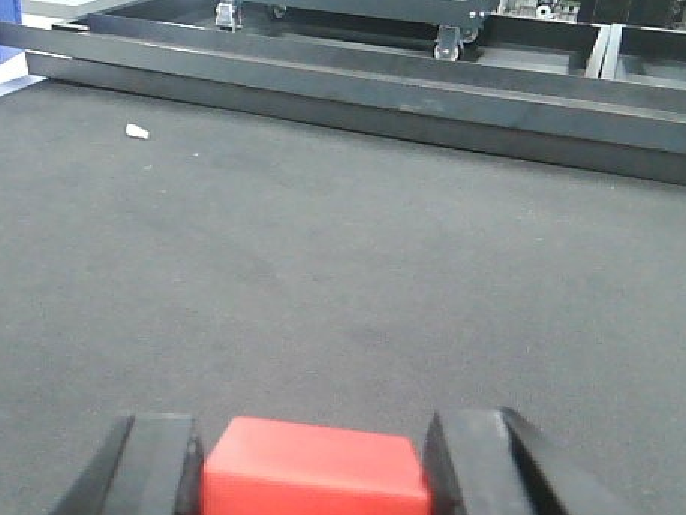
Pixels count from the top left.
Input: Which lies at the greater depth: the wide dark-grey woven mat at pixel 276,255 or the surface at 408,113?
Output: surface at 408,113
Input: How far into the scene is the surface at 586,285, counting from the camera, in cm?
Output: 71.3
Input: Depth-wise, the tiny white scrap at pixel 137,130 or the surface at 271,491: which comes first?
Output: surface at 271,491
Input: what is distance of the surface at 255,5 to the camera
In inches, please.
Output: 75.4
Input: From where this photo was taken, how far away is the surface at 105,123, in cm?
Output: 101.7
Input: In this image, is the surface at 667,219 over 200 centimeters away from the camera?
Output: No.
